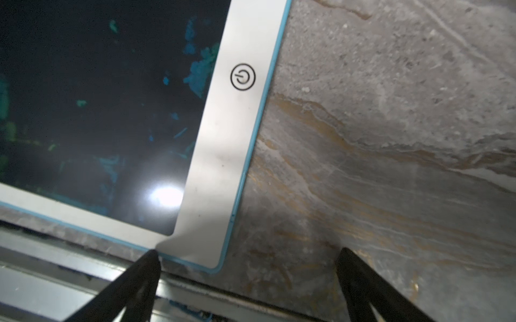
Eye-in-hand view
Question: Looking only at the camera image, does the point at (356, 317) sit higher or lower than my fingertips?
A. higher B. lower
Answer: B.

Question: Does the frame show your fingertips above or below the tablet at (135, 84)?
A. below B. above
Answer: A.

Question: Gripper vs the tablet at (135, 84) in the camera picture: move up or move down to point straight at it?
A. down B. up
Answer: B.

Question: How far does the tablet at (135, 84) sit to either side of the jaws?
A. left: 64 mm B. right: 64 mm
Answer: A.

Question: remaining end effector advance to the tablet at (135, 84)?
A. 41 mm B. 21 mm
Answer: A.

